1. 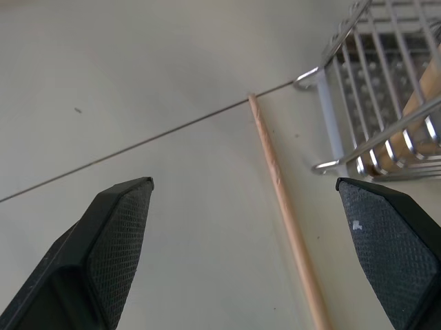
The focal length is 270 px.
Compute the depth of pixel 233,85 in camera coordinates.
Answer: About 17.4cm.
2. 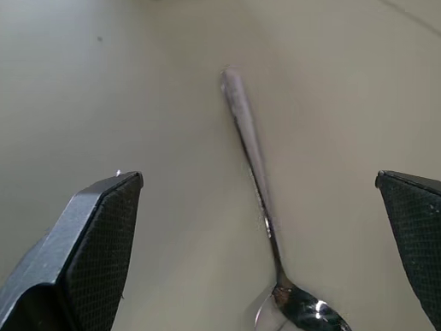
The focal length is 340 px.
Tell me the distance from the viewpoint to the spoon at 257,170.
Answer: About 17.8cm.
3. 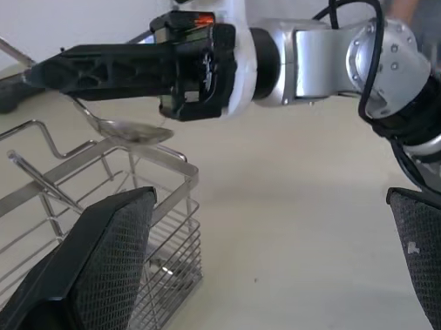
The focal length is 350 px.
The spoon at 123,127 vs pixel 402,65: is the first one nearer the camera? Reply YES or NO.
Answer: NO.
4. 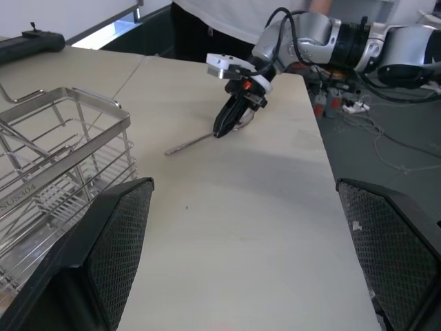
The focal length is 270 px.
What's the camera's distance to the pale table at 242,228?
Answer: About 32.2cm.
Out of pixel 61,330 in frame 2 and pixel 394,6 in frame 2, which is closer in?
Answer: Pixel 61,330 in frame 2.
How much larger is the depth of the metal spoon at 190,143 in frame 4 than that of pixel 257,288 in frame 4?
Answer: About 15.9cm.
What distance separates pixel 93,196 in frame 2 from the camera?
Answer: About 7.5cm.
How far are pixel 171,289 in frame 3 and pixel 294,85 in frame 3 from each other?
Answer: About 20.7cm.
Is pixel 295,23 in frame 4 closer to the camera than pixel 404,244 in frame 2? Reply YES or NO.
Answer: NO.
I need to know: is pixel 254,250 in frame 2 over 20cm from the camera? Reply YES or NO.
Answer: NO.
